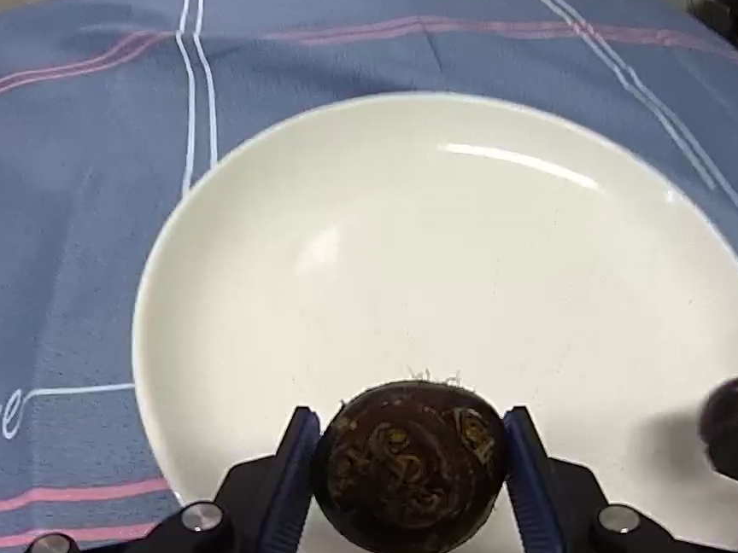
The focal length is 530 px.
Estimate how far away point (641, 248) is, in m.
0.24
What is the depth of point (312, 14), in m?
0.37
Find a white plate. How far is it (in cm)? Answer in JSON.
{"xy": [491, 246], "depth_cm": 23.6}
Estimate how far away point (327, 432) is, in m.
0.11
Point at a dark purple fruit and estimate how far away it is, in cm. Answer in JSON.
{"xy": [410, 461], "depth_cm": 10.4}
